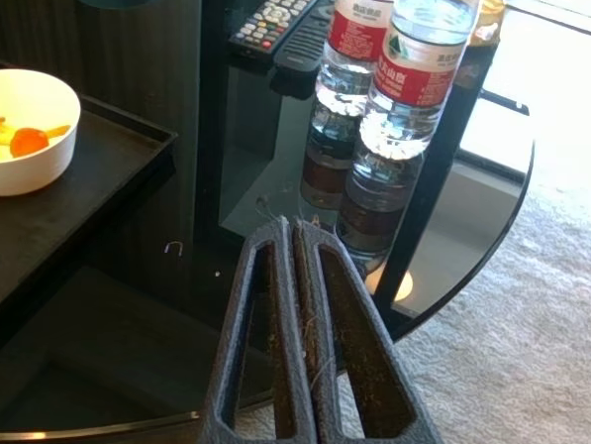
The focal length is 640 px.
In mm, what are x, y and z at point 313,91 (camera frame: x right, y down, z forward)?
(16, -130, 659)

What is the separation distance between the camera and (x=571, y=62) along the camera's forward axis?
1.692m

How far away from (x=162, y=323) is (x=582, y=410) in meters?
0.789

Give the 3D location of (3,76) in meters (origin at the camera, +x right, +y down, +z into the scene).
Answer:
(-0.245, -0.121, 0.522)

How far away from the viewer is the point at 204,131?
0.589 m

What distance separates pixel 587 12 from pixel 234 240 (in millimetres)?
1753

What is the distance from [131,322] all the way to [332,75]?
1.006 feet

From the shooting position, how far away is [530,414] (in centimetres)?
95.8

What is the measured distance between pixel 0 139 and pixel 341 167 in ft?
0.963

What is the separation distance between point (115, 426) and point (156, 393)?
0.033 meters

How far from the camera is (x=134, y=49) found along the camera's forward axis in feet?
2.205

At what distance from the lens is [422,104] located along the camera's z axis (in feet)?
1.799

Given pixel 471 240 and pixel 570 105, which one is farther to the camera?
pixel 570 105

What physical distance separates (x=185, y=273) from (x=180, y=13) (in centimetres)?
39.0

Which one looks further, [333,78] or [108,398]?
[333,78]

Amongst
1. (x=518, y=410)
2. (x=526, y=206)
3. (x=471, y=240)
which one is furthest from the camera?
(x=526, y=206)

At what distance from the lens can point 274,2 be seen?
2.422 feet

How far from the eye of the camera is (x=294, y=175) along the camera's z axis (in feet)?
1.852

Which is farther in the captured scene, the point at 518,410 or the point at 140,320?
the point at 518,410

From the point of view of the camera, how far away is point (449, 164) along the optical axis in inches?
23.73

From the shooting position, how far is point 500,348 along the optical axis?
103.2 centimetres

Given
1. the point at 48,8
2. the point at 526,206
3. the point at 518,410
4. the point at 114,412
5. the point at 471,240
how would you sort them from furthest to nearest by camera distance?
1. the point at 526,206
2. the point at 518,410
3. the point at 48,8
4. the point at 471,240
5. the point at 114,412

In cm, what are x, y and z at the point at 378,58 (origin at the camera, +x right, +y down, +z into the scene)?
(7.3, -14.5, 59.1)
